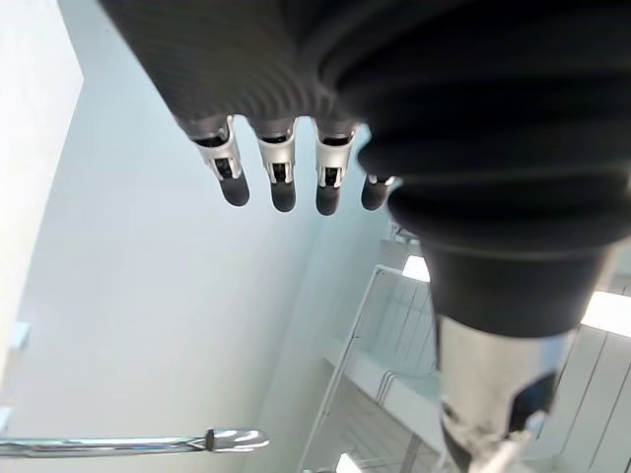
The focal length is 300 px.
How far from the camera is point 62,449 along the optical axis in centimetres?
37.7

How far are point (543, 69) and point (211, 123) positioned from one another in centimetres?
9.0

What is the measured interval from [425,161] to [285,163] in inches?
4.15

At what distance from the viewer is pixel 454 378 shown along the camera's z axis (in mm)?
77

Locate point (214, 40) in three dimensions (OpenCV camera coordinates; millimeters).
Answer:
(-25, -46, 67)

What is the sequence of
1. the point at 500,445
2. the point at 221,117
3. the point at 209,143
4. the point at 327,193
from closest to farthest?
1. the point at 500,445
2. the point at 221,117
3. the point at 209,143
4. the point at 327,193

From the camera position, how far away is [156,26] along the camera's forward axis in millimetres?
63

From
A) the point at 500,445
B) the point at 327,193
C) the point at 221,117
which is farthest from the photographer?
the point at 327,193

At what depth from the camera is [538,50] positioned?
4.6cm

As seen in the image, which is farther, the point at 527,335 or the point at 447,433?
the point at 447,433

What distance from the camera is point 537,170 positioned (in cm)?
5.3

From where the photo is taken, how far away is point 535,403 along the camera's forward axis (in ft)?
0.236

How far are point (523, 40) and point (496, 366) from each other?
6.2 centimetres

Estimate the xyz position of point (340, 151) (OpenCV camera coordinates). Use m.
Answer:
(0.007, -0.044, 0.138)

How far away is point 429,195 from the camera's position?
0.211ft

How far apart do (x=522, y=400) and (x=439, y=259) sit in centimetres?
3.7

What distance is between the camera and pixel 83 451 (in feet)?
1.280

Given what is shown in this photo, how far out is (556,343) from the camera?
6.6 centimetres

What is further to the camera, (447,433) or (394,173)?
(447,433)

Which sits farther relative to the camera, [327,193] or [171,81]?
[327,193]

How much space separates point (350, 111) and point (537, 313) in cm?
5.9

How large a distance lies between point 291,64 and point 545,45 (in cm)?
5.0

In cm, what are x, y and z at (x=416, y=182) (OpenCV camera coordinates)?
(2.0, -1.4, 6.5)
